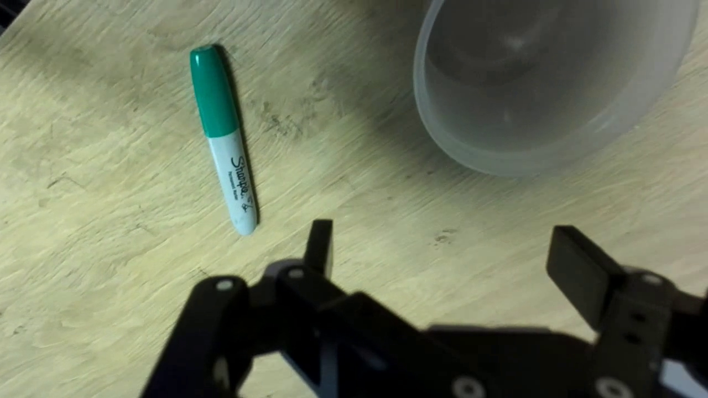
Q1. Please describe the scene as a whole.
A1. The photo looks down on a pale, wood-grained surface. A Sharpie marker lies on the left, and a translucent, round, open container stands at the upper right. The dark jaws of a gripper are visible along the lower edge.

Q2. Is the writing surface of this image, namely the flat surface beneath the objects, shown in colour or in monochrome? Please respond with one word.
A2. Colour

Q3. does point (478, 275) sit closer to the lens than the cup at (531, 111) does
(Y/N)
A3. N

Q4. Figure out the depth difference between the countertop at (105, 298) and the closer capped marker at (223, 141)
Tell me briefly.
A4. About 103mm.

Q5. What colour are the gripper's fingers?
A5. The gripper's fingers are black.

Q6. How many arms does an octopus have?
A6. Eight arms

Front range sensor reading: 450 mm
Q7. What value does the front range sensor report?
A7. 450 mm

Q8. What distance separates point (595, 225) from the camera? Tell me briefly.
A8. Around 345mm.

